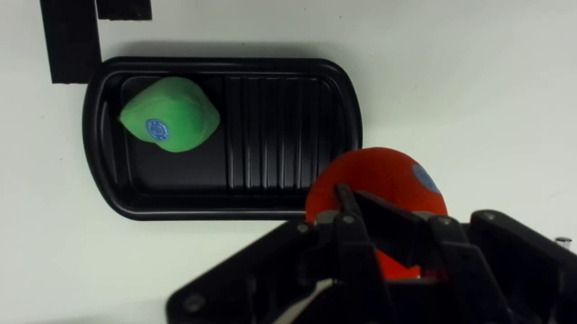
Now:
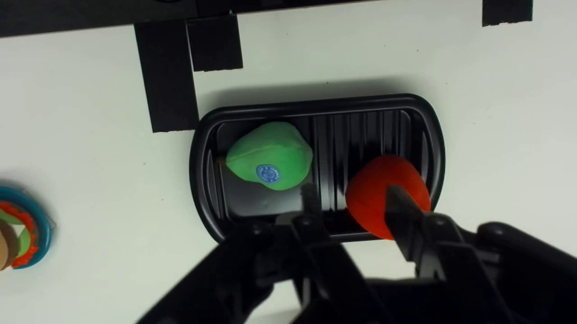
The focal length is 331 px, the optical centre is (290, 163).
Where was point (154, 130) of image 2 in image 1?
[53, 81]
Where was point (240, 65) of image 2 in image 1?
[148, 17]
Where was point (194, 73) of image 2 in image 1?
[99, 21]
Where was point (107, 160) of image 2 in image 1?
out of view
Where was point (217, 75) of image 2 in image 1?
[123, 26]
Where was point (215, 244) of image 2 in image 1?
[119, 213]
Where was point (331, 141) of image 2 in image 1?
[245, 107]
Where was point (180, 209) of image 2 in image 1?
[81, 170]
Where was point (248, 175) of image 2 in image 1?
[140, 132]
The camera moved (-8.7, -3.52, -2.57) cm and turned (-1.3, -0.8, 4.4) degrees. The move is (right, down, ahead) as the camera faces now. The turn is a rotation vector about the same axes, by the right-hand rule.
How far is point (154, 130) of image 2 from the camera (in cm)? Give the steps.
Match in image 1: (53, 81)
Lens distortion: small
Corrected for the turn = (53, 81) rotated by (1.3, 0.8, -4.4) degrees = (53, 92)
Parallax in x = 53 − 154 = -101 px
Pixels from centre = 53 − 290 = -237 px
Depth = (focal length × move right − pixels from centre × move ahead) / parallax = (331 × (-8.7) − (-237) × (-2.57)) / (-101) = (-2879.7 − 609.09) / (-101) = -3488.79 / (-101) = 34.5 cm
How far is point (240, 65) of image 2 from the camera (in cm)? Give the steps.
Match in image 1: (148, 17)
Lens distortion: small
Corrected for the turn = (148, 17) rotated by (1.3, 0.8, -4.4) degrees = (141, 20)
Parallax in x = 141 − 240 = -99 px
Pixels from centre = 141 − 290 = -149 px
Depth = (focal length × move right − pixels from centre × move ahead) / parallax = (331 × (-8.7) − (-149) × (-2.57)) / (-99) = (-2879.7 − 382.93) / (-99) = -3262.63 / (-99) = 33.0 cm
